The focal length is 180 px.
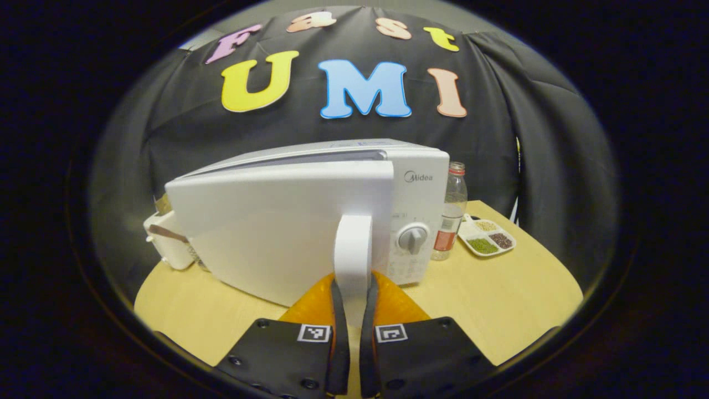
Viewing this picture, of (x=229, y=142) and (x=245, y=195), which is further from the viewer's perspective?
(x=229, y=142)

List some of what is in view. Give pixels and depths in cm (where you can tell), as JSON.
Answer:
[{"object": "white appliance", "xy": [166, 246]}, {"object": "wooden table", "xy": [498, 300]}, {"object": "red label", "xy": [445, 241], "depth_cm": 32.3}, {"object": "white microwave oven", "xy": [417, 204], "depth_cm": 19.9}]

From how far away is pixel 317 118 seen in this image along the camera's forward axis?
1.961 ft

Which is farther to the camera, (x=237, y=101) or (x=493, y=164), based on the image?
(x=493, y=164)

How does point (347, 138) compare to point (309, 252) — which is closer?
point (309, 252)

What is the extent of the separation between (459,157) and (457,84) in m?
0.452

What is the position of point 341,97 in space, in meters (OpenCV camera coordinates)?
(-0.054, -0.463, 0.573)

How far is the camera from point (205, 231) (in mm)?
148

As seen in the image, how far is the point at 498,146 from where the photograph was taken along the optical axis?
0.690m

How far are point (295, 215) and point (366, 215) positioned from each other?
5.0cm

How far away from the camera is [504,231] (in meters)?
0.376

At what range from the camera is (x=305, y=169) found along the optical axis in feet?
0.353

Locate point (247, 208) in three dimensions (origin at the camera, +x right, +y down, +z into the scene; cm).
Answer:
(-8.5, 0.5, 12.2)

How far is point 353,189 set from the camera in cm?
10.7

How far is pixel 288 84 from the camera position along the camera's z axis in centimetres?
50.5

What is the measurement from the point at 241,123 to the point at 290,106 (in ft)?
0.696

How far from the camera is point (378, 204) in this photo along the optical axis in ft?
0.366

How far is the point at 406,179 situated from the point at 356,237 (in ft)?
0.359
